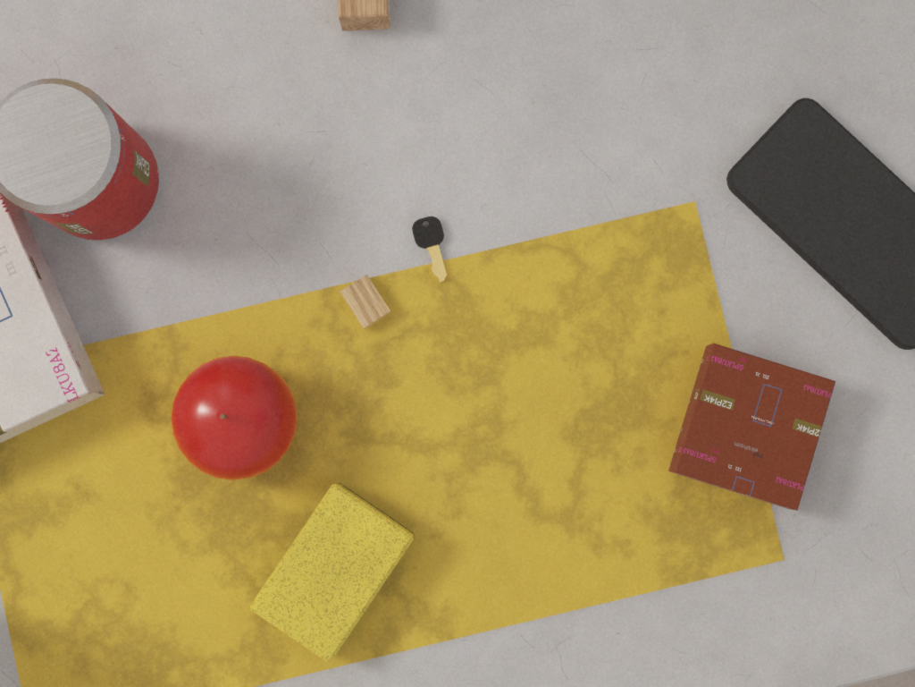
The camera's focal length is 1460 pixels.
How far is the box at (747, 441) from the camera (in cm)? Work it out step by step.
Actual span ≈ 7.9 cm
Edges: (732, 490), (772, 361)
Apparent span = √((772 − 732)² + (490 − 361)²) = 135 px
Distance = focal length × actual span / apparent span = 1460 × 7.9 / 135 = 85.4 cm
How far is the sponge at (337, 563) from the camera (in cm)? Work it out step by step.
Actual span ≈ 8.9 cm
Edges: (289, 635), (376, 507)
Apparent span = √((376 − 289)² + (635 − 507)²) = 155 px
Distance = focal length × actual span / apparent span = 1460 × 8.9 / 155 = 83.8 cm
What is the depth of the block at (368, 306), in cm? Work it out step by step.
Actual span ≈ 2.7 cm
Edges: (353, 282), (377, 320)
Apparent span = √((377 − 353)² + (320 − 282)²) = 45 px
Distance = focal length × actual span / apparent span = 1460 × 2.7 / 45 = 87.6 cm
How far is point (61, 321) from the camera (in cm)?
85.3
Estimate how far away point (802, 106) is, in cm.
88.4
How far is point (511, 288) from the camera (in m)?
0.884
